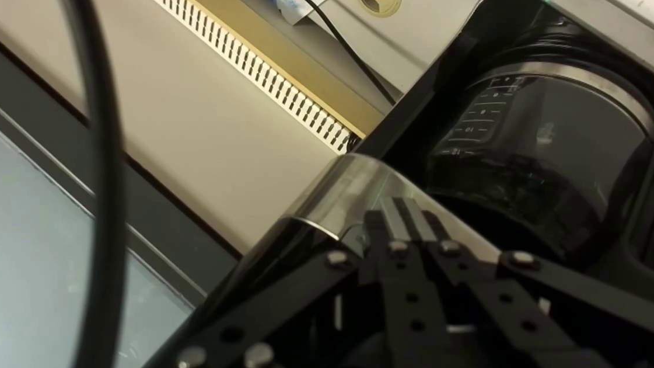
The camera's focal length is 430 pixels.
Input: Tell me the distance from the viewpoint to the surface at (29, 17). Use a full sentence.
Output: The distance between the lens and the surface at (29, 17) is 625 mm.
Input: Compute the norm of the vector from the surface at (45, 167) to the surface at (49, 9). Use a full sentence.
Output: The 3D distance between the surface at (45, 167) and the surface at (49, 9) comes to 269 mm.
Input: how far away is the surface at (7, 39) from the camera in this shot
Use a full sentence.
Output: The camera depth at the surface at (7, 39) is 604 mm.
Input: Could you tell me how far apart the surface at (544, 212) and the surface at (566, 31) really are? Use a full sentence.
Output: The straight-line distance between the surface at (544, 212) and the surface at (566, 31) is 138 mm.
Input: distance camera the surface at (566, 31)
Use a full sentence.
Output: The distance between the lens and the surface at (566, 31) is 294 mm.
